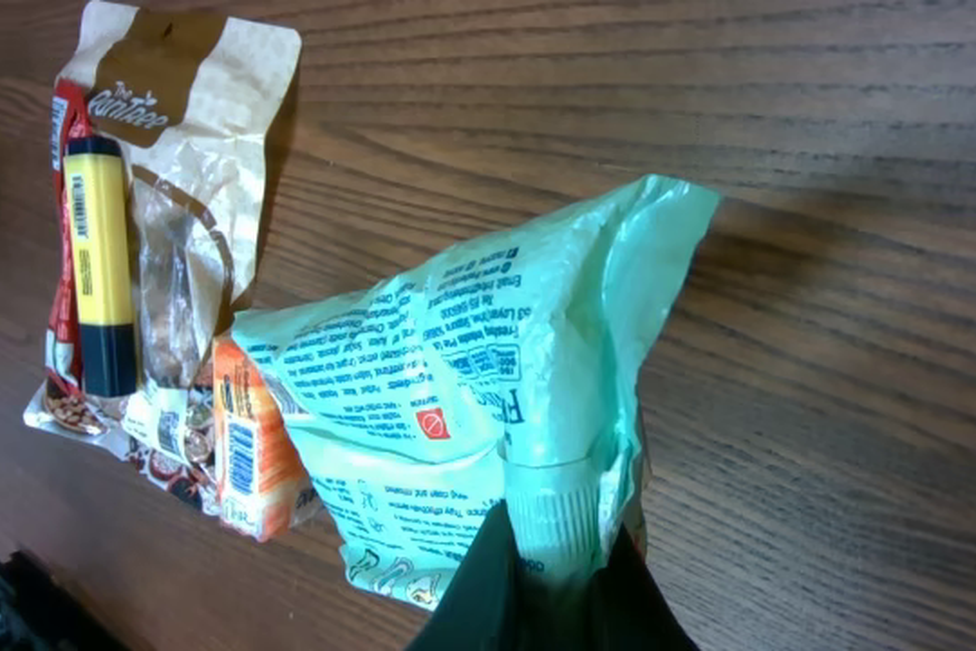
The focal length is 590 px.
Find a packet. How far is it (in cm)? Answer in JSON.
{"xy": [516, 413], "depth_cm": 7.6}
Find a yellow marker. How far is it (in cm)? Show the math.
Pixel: (93, 163)
Opposite edges: (90, 136), (113, 395)
Apparent size = sqrt((113 - 90)^2 + (395 - 136)^2) = 260 px
Actual size ≈ 11.5 cm
Distance = focal length * actual size / apparent size = 590 * 11.5 / 260 = 26.1 cm
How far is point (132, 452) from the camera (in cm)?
29.3
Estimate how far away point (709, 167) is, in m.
0.163
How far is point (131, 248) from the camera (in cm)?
25.8
